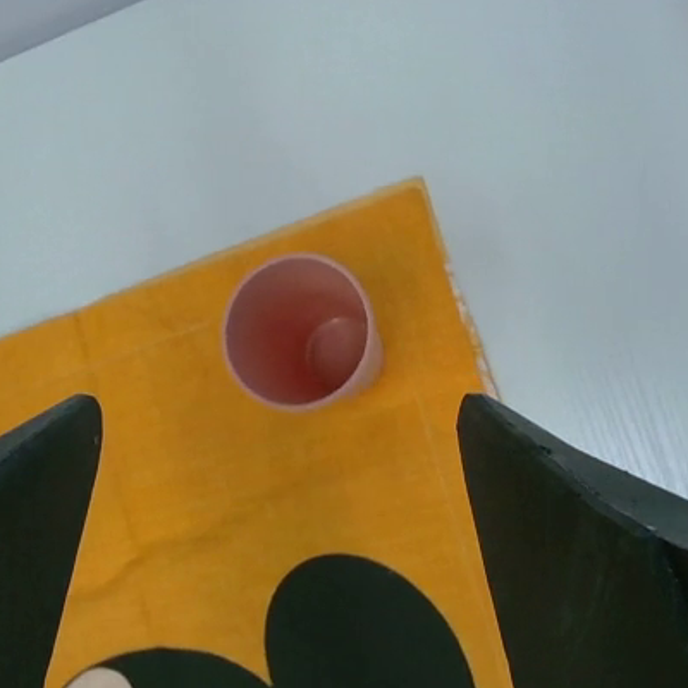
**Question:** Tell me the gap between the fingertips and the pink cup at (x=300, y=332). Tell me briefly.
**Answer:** The straight-line distance between the gripper tips and the pink cup at (x=300, y=332) is 337 millimeters.

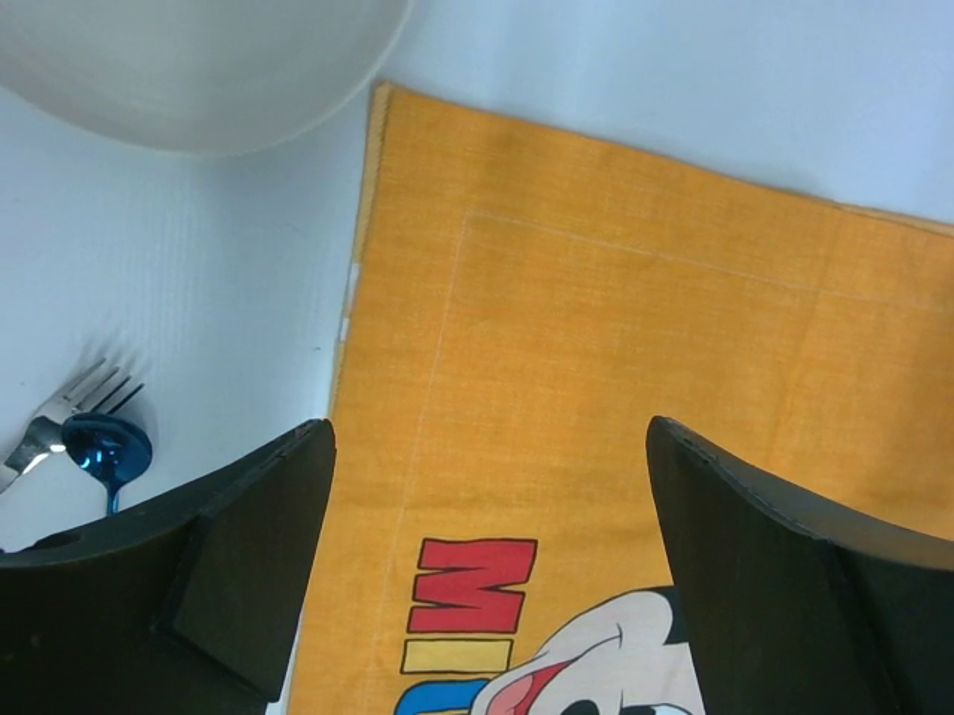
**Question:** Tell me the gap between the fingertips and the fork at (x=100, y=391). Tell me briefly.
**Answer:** The straight-line distance between the gripper tips and the fork at (x=100, y=391) is 231 millimeters.

